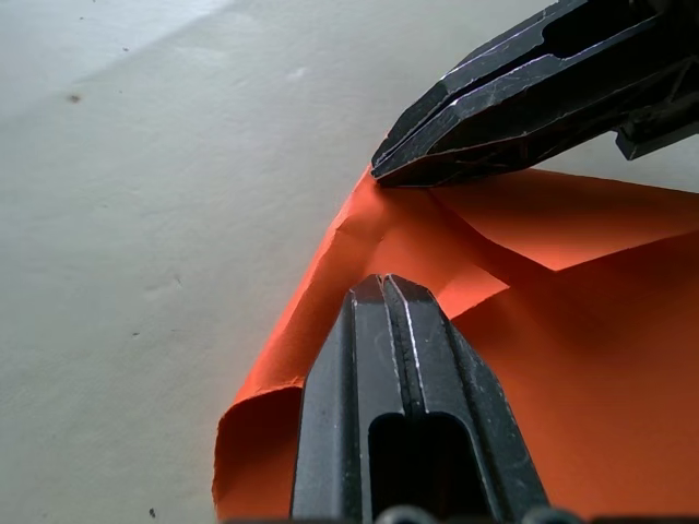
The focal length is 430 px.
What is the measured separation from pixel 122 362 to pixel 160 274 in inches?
0.88

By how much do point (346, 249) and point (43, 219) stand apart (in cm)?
7.7

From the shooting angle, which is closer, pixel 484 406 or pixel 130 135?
pixel 484 406

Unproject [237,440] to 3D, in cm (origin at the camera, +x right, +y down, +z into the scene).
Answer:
(-2.2, 3.5, 8.4)

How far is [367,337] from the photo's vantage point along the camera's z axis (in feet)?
0.214

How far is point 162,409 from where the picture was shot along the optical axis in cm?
8.7

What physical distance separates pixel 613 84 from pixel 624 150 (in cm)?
4.2

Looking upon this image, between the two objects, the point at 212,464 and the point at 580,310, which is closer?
the point at 212,464

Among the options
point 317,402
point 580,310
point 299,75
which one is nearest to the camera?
point 317,402

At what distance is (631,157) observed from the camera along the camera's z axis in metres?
0.126

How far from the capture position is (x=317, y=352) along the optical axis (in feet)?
0.298

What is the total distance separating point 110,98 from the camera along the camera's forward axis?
134 mm

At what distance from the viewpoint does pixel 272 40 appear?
0.162m

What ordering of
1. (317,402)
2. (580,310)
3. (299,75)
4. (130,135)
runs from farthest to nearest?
(299,75), (130,135), (580,310), (317,402)

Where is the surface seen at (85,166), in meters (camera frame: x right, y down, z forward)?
(-0.073, -0.026, 0.118)

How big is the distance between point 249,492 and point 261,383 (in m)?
0.020

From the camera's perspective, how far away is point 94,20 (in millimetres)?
154

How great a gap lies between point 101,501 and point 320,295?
58 millimetres

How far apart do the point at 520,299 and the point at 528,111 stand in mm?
45

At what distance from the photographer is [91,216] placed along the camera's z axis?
11.0 cm

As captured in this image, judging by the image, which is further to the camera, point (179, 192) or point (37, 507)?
point (179, 192)

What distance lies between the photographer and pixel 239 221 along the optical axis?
115 millimetres

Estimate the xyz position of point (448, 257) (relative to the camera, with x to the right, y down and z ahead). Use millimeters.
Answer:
(26, -1, 113)
